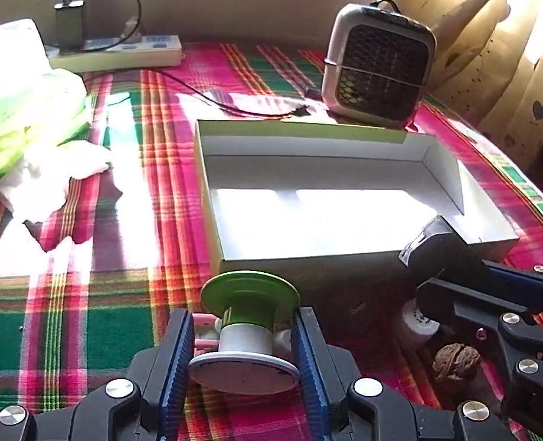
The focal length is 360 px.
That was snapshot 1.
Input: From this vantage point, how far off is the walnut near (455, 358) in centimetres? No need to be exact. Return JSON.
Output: {"value_cm": 18}
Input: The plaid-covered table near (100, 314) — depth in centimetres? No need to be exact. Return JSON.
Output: {"value_cm": 18}
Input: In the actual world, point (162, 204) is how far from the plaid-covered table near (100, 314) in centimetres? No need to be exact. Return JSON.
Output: {"value_cm": 10}
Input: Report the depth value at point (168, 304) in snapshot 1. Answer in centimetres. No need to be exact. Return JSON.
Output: {"value_cm": 20}
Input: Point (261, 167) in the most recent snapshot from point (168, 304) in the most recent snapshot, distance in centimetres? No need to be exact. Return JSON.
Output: {"value_cm": 15}
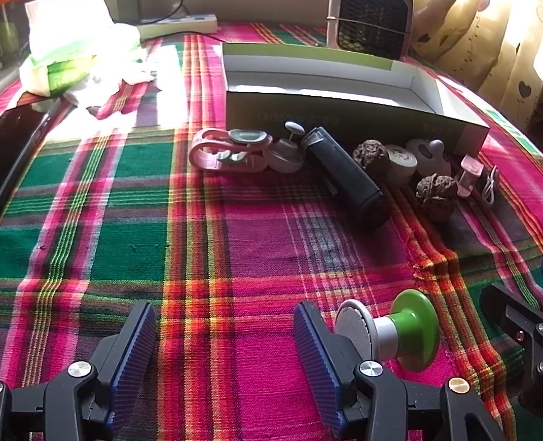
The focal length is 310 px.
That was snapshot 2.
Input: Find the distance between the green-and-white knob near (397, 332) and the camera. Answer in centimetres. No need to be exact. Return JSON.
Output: {"value_cm": 10}
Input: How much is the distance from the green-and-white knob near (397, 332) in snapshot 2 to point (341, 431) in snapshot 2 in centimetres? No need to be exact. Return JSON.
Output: {"value_cm": 5}
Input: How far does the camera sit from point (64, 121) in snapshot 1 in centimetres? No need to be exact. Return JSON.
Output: {"value_cm": 27}
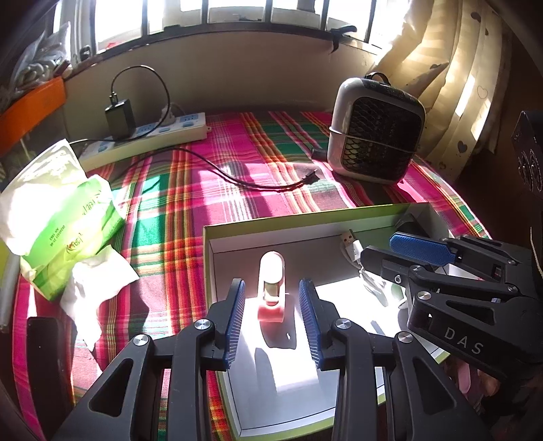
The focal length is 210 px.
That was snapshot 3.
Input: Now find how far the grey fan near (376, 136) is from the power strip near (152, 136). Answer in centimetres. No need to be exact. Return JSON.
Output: {"value_cm": 33}
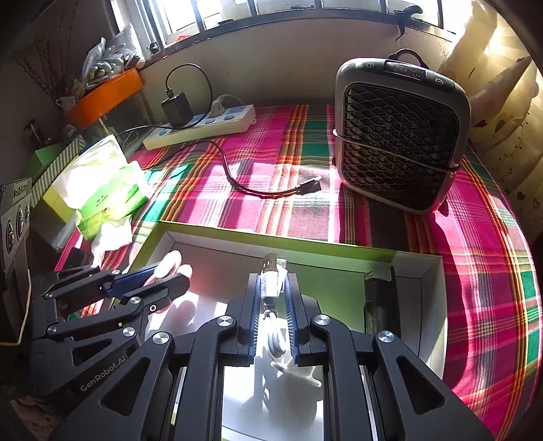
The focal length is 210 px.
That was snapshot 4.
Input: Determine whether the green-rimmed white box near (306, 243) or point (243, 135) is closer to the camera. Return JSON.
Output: {"value": "green-rimmed white box near (306, 243)"}
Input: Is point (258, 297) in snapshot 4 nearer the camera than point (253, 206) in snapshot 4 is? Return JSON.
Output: {"value": true}
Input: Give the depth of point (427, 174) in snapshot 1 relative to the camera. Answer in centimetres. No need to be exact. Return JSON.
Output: {"value_cm": 35}
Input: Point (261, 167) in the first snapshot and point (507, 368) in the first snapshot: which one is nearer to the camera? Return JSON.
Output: {"value": "point (507, 368) in the first snapshot"}
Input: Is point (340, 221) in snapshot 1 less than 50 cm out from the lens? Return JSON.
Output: {"value": true}
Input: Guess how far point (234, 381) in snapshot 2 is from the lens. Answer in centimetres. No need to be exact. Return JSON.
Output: {"value_cm": 11}
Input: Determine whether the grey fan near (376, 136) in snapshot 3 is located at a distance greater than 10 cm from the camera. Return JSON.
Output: {"value": true}
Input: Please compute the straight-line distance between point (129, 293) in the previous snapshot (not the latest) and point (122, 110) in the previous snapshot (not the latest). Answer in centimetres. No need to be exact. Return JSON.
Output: {"value_cm": 29}
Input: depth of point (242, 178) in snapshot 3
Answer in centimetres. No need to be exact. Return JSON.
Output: {"value_cm": 25}
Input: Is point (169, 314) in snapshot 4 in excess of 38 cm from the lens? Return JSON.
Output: {"value": false}
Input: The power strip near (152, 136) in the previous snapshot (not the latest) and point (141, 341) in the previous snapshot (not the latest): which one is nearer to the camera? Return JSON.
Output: {"value": "point (141, 341) in the previous snapshot (not the latest)"}
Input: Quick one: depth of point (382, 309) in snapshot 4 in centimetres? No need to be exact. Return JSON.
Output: {"value_cm": 11}
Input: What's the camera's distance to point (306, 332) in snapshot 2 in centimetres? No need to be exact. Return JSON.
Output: {"value_cm": 10}
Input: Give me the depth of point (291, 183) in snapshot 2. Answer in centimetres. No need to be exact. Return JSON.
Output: {"value_cm": 19}
